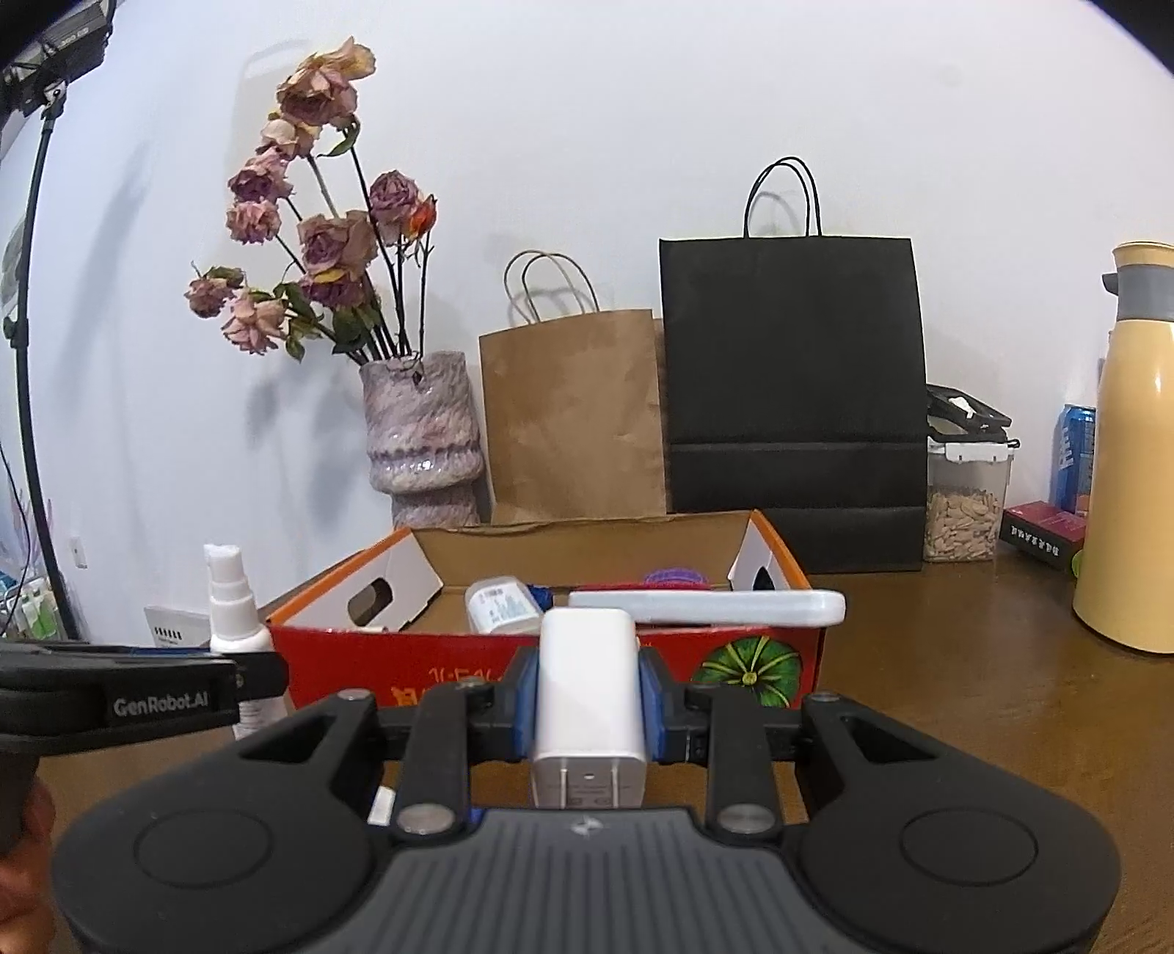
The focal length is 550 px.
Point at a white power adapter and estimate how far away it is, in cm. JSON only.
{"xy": [588, 759], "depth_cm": 9.7}
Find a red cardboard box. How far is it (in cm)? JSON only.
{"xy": [381, 610], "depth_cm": 42.1}
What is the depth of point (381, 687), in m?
0.297
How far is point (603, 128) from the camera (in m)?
0.524
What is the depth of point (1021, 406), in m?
0.502
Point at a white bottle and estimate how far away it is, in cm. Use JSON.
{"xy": [238, 630], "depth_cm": 18.3}
